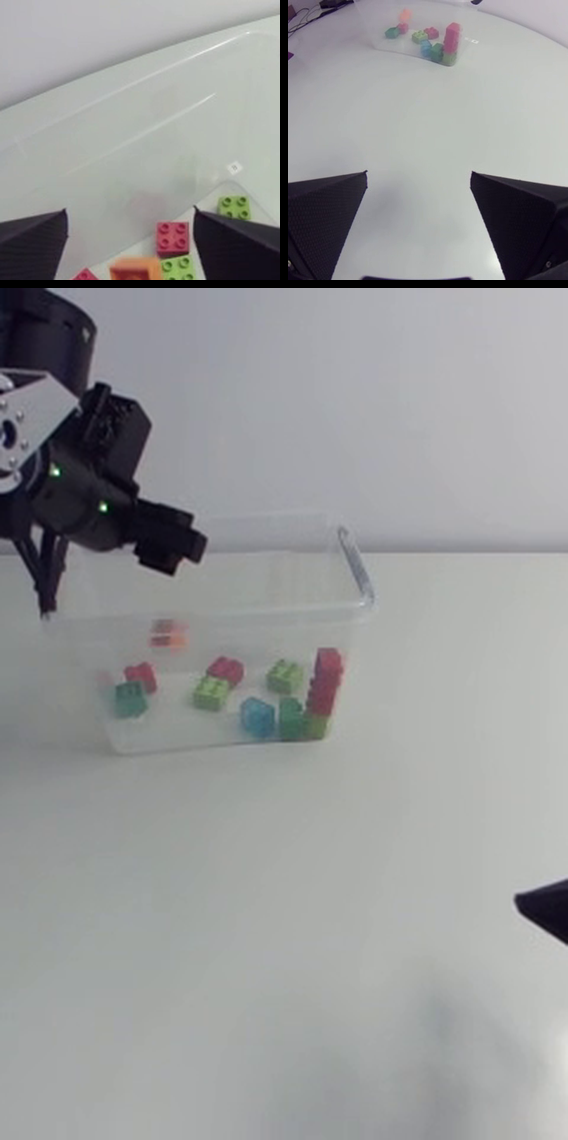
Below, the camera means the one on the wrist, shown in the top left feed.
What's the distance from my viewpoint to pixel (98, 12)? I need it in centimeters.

43.9 cm.

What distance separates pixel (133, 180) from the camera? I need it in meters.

0.240 m.

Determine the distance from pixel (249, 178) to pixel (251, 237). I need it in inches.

11.5 in.

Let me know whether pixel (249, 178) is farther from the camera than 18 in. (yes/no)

No.

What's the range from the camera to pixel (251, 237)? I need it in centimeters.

6.8 cm.

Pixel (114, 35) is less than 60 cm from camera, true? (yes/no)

Yes.

